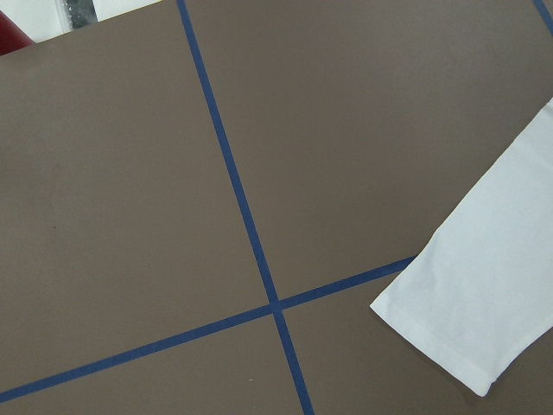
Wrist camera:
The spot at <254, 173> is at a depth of 445 millimetres.
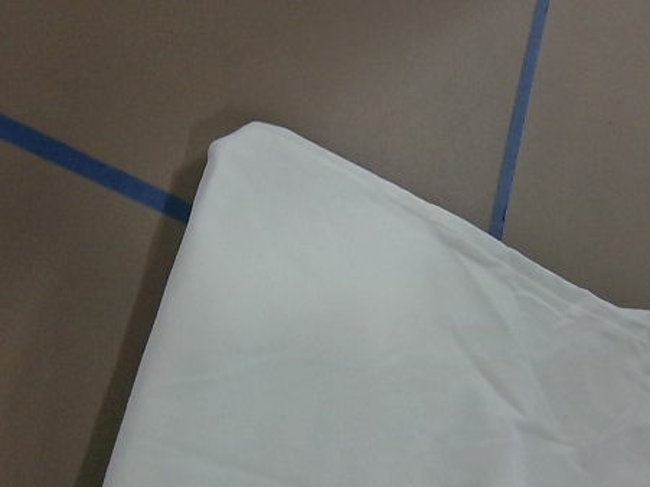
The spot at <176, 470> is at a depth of 286 millimetres.
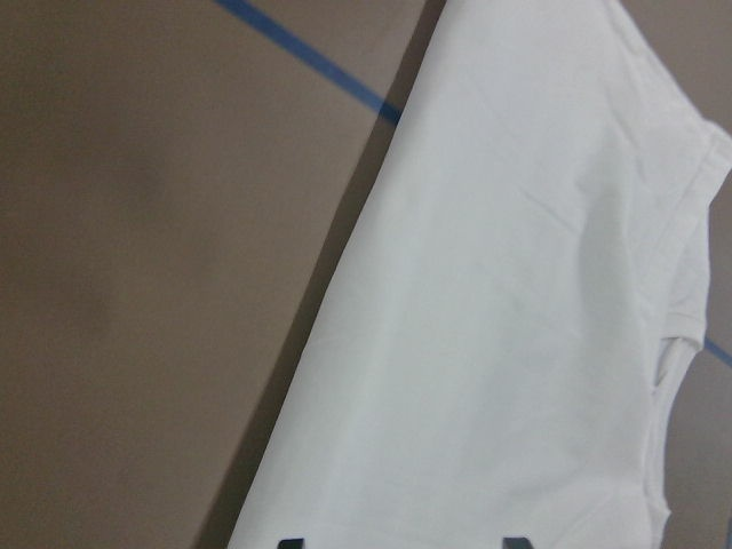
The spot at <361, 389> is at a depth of 241 millimetres.
